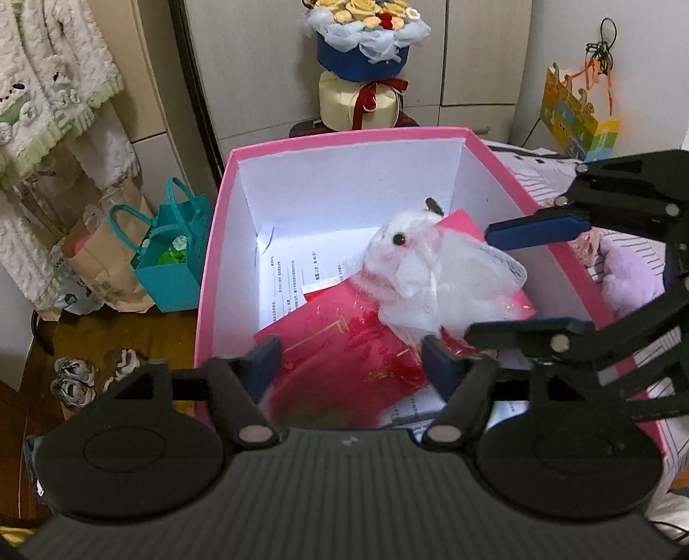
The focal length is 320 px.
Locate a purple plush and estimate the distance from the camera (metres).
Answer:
[624,275], 0.243 metres

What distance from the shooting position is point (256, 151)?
0.241m

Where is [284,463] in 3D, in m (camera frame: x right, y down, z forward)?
(-0.011, 0.035, 0.048)

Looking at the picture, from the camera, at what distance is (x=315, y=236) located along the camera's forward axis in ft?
1.032

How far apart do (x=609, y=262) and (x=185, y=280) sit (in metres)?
0.844

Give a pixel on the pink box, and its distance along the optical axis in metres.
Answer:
(344, 140), 0.247 metres

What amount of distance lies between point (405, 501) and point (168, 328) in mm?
1171

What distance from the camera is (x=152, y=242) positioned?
795 mm

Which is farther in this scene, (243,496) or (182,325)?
(182,325)

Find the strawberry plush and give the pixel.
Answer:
(301, 409)

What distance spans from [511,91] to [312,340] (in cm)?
116.9

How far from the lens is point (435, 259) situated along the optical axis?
0.160 metres

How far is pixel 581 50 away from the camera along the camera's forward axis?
23.34 inches

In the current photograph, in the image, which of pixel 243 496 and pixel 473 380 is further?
pixel 473 380

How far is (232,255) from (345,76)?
55.1 cm

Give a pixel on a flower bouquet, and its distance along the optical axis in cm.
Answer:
(366,38), 49.0 cm

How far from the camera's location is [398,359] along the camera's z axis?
0.606 feet

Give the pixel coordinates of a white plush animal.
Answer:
(387,258)

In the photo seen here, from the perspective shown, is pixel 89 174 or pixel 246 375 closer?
pixel 246 375

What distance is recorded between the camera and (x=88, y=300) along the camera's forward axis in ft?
2.685

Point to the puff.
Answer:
(482,271)

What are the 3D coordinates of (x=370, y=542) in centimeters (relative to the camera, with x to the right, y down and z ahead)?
(0.3, 3.7, 3.1)

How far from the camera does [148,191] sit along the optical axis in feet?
3.238
